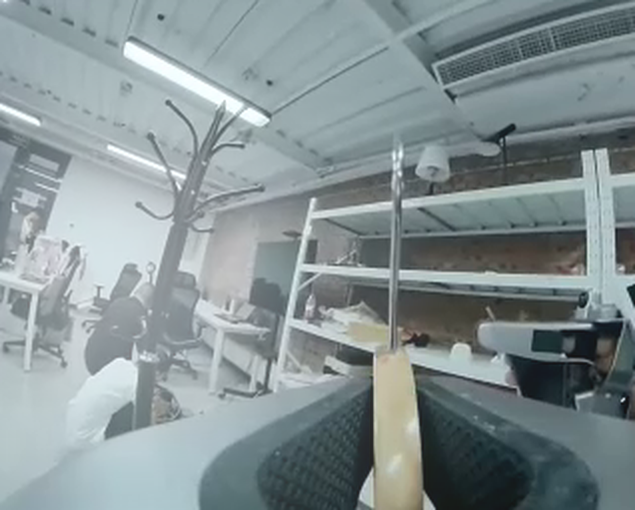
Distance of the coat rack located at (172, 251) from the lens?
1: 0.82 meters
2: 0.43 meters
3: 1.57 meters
1
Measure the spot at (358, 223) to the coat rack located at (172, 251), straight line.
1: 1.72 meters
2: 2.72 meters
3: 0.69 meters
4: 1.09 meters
1
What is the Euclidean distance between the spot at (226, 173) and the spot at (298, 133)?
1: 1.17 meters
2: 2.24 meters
2
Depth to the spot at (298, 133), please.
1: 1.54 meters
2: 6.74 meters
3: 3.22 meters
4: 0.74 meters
3
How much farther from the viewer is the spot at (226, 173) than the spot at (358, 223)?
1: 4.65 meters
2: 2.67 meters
2
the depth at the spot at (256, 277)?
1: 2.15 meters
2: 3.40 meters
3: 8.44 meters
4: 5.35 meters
2
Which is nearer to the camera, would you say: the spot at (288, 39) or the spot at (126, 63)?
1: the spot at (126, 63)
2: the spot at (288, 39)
2
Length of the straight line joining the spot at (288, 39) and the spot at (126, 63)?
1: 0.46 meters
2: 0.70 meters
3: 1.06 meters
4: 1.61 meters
4
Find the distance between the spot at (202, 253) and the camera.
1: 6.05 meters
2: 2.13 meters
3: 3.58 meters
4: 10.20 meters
1
